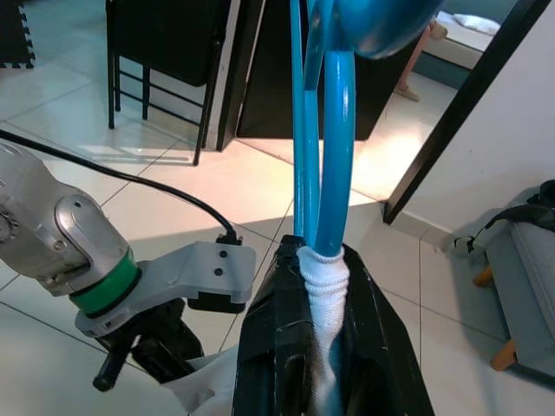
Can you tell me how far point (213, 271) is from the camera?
9.08 inches

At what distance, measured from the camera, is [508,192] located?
1.103 metres

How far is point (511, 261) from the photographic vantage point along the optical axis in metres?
1.009

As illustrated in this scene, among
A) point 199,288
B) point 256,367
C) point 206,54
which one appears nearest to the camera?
point 256,367

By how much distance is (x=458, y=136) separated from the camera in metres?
1.069

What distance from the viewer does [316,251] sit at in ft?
0.241

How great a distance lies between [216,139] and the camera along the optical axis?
1333mm

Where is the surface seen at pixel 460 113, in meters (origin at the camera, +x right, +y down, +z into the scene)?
(0.550, -0.274, 1.044)

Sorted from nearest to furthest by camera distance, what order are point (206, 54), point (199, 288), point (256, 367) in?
point (256, 367) → point (199, 288) → point (206, 54)

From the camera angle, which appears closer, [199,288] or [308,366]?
[308,366]

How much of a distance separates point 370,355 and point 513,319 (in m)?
1.106

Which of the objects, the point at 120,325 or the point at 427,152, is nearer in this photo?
the point at 120,325

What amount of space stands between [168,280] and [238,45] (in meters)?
1.018

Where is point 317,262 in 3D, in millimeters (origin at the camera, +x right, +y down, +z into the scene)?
(8, 12, 73)

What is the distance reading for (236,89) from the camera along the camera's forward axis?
1.225m

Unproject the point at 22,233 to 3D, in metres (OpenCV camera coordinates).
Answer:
(-0.149, 0.017, 0.205)

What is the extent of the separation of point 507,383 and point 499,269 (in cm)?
31.0

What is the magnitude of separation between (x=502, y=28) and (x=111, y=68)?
3.928 feet

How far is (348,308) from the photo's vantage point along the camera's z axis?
0.070 m

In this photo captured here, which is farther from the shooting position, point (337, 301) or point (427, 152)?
point (427, 152)

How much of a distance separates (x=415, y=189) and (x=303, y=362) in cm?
122.8

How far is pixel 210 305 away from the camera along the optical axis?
0.236 meters

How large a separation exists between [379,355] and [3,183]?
220 mm
